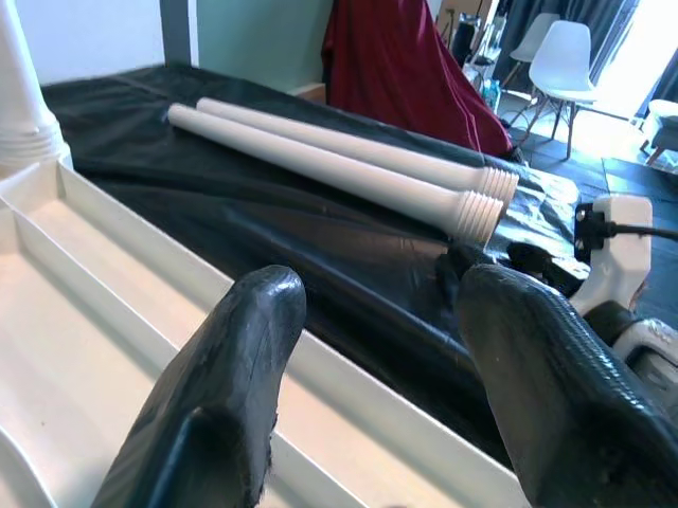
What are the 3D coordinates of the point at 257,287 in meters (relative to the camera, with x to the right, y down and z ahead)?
(-0.017, 0.007, 0.084)

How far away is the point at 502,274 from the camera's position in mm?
87

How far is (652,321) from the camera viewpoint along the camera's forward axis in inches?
11.20

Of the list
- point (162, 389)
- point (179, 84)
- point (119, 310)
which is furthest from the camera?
point (179, 84)

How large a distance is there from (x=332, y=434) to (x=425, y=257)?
23.6cm

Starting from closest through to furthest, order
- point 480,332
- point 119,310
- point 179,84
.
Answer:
point 480,332 < point 119,310 < point 179,84

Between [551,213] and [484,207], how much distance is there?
201 millimetres

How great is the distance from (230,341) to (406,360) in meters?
0.28

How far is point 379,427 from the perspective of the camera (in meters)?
0.26

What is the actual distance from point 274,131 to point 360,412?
45.7 centimetres

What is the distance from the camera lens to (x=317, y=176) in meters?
0.55

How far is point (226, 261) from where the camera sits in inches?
15.37

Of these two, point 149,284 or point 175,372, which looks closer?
point 175,372

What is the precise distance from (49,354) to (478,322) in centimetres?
26.4

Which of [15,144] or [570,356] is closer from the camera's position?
[570,356]

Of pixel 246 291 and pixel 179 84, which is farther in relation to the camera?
pixel 179 84

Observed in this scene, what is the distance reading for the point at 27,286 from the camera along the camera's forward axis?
0.29 m

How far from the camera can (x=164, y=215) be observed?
0.45 meters

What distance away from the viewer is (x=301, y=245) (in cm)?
43.9

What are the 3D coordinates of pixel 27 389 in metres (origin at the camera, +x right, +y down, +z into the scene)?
(-0.173, 0.075, 0.232)

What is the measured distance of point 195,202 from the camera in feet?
1.57

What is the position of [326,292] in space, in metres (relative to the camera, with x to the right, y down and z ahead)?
(-0.015, 0.036, 0.381)

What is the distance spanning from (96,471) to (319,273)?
0.24 meters
